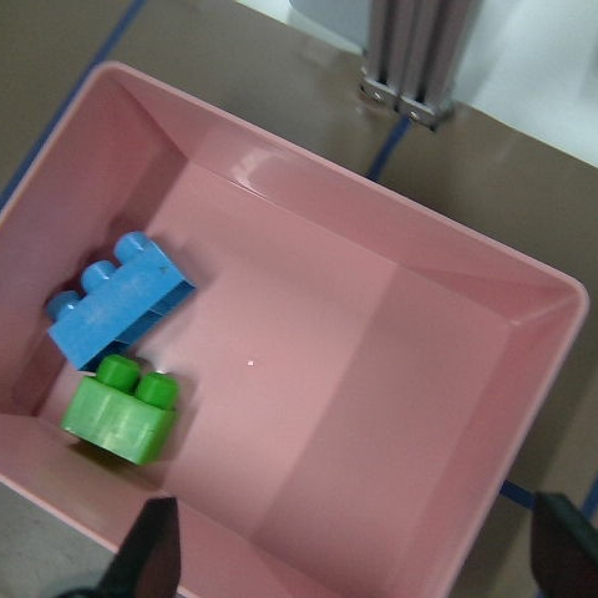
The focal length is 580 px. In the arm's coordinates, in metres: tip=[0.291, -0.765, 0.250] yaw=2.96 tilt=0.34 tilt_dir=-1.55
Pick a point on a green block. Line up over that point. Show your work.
Green block: at (122, 417)
Going straight down, the gripper lands at: (354, 467)
Gap right in the image ≈ -0.154 m
Gap up in the image ≈ 0.035 m
Image right, in the arm's axes = (cos(yaw), sin(yaw)) = (cos(2.96), sin(2.96)) = (-0.984, 0.181)
Image up, in the arm's axes = (-sin(yaw), cos(yaw)) = (-0.181, -0.984)
Move = gap right · image right + gap up · image up = -0.154 · (-0.984, 0.181) + 0.035 · (-0.181, -0.984) = (0.145, -0.062) m
Goal = tip + move = (0.291, -0.765) + (0.145, -0.062) = (0.436, -0.827) m
Distance to move = √(0.145² + (-0.062)²) = 0.158 m
Lined up before the move (within 0.02 m)? 0.158 ≥ 0.02, so no
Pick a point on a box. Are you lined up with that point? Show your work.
Box: at (319, 201)
Going straight down, the gripper lands at: (354, 467)
Gap right in the image ≈ -0.018 m
Gap up in the image ≈ 0.174 m
Image right, in the arm's axes = (cos(yaw), sin(yaw)) = (cos(2.96), sin(2.96)) = (-0.984, 0.181)
Image up, in the arm's axes = (-sin(yaw), cos(yaw)) = (-0.181, -0.984)
Move = gap right · image right + gap up · image up = -0.018 · (-0.984, 0.181) + 0.174 · (-0.181, -0.984) = (-0.014, -0.174) m
Goal = tip + move = (0.291, -0.765) + (-0.014, -0.174) = (0.277, -0.939) m
Distance to move = √((-0.014)² + (-0.174)²) = 0.175 m
Lined up (within 0.02 m)? 0.175 ≥ 0.02, so no
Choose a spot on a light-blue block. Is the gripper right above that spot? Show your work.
Light-blue block: at (113, 305)
Going straight down, the gripper lands at: (354, 467)
Gap right in the image ≈ -0.162 m
Gap up in the image ≈ 0.111 m
Image right, in the arm's axes = (cos(yaw), sin(yaw)) = (cos(2.96), sin(2.96)) = (-0.984, 0.181)
Image up, in the arm's axes = (-sin(yaw), cos(yaw)) = (-0.181, -0.984)
Move = gap right · image right + gap up · image up = -0.162 · (-0.984, 0.181) + 0.111 · (-0.181, -0.984) = (0.139, -0.139) m
Goal = tip + move = (0.291, -0.765) + (0.139, -0.139) = (0.430, -0.904) m
Distance to move = √(0.139² + (-0.139)²) = 0.197 m
Lined up (within 0.02 m)? 0.197 ≥ 0.02, so no
